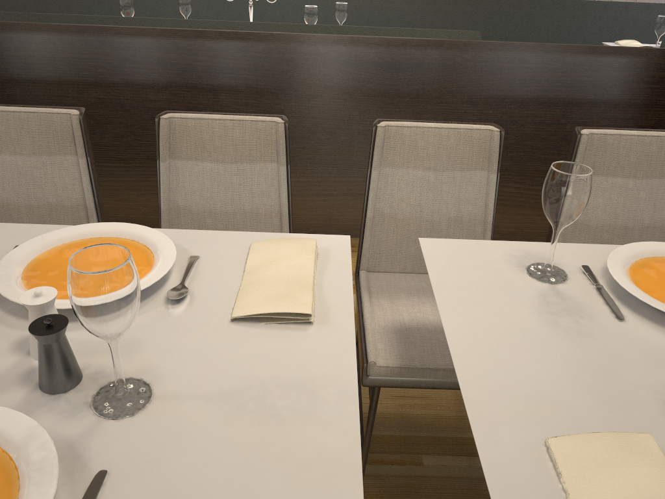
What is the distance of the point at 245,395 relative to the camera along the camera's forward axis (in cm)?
83

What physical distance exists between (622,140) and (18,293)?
4.98 ft

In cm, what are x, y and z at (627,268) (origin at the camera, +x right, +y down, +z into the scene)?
(60, 9, 116)

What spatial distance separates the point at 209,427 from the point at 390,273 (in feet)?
3.37

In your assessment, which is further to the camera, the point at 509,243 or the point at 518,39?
the point at 518,39

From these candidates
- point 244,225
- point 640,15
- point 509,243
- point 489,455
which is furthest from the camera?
point 640,15

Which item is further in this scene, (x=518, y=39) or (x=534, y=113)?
(x=518, y=39)

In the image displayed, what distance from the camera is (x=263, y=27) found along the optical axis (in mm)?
2604

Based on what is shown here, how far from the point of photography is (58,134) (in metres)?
1.59

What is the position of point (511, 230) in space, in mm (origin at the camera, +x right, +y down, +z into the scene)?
(901, 28, 2898)

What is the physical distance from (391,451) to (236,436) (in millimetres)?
1067

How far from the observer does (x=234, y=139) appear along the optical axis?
62.7 inches

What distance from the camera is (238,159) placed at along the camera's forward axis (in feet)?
5.28

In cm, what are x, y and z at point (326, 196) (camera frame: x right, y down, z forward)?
(-3, -14, 282)

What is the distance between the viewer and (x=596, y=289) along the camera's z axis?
113cm

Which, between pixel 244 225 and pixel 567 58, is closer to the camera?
pixel 244 225

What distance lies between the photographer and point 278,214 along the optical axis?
1.68m

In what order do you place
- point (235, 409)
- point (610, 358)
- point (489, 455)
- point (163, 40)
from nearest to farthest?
point (489, 455), point (235, 409), point (610, 358), point (163, 40)

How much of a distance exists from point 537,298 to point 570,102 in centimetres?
181

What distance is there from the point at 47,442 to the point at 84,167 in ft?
3.49

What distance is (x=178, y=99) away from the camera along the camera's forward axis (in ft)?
8.55

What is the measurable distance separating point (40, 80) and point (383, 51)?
153 cm

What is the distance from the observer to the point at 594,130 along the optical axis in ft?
5.25
